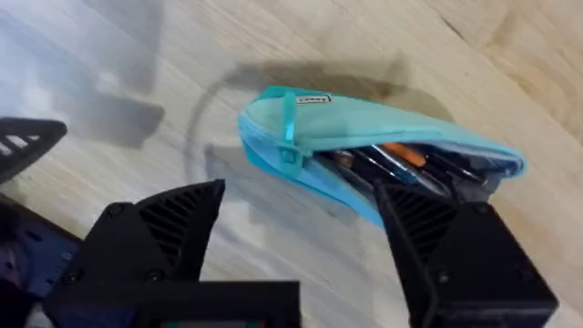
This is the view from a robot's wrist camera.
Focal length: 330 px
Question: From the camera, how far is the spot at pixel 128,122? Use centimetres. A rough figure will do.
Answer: 31 centimetres

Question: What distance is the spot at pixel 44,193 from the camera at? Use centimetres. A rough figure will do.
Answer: 32 centimetres

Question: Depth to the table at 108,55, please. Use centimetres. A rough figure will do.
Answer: 30 centimetres

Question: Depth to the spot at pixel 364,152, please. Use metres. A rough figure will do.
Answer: 0.29 metres

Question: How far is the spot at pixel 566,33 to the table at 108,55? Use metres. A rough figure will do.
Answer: 0.42 metres

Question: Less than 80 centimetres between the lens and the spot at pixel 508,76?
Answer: Yes

